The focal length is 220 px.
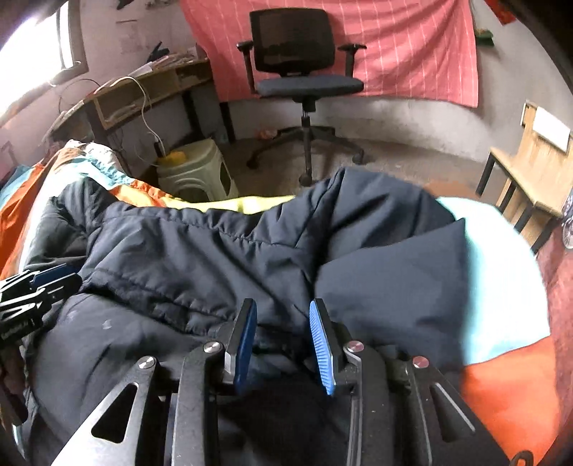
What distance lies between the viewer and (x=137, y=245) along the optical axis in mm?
142

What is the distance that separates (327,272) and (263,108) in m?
1.549

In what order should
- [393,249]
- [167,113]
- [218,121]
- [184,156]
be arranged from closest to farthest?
[393,249] → [184,156] → [167,113] → [218,121]

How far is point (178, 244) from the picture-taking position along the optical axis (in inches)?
5.98

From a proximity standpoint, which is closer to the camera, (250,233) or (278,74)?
(250,233)

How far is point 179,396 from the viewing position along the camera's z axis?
4.9 centimetres

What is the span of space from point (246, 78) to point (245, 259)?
1429 millimetres

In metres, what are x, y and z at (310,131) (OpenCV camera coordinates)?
(0.151, -0.646, 1.085)

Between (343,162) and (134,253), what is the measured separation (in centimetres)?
124.1

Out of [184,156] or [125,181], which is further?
[184,156]

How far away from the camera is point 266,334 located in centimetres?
12.0

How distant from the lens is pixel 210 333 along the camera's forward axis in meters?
0.124

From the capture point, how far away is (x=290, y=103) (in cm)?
125.0

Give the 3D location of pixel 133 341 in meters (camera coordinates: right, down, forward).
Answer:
(-0.091, 0.056, 0.103)

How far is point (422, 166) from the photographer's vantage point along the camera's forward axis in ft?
3.650

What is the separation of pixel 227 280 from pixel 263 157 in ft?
4.270

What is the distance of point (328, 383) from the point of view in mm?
68
